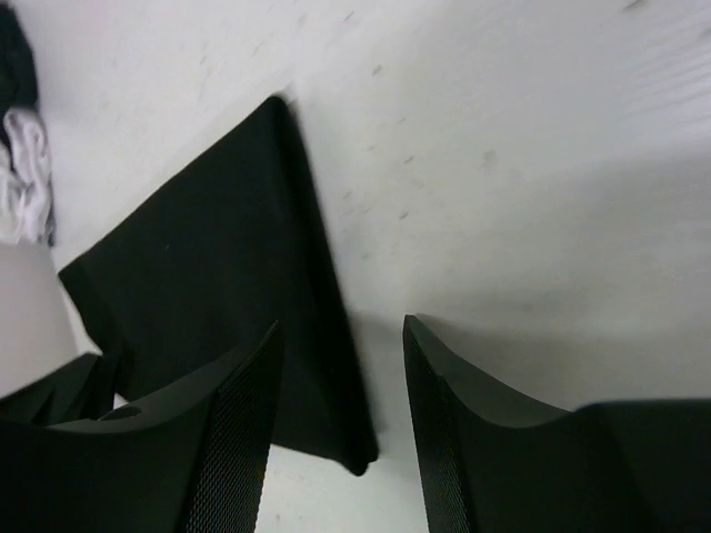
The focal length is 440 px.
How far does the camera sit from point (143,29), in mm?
258mm

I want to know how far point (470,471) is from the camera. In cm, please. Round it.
6cm

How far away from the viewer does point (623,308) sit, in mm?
103mm

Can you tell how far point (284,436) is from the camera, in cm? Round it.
22cm

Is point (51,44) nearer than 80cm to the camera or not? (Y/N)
Y

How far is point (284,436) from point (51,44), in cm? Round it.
43cm

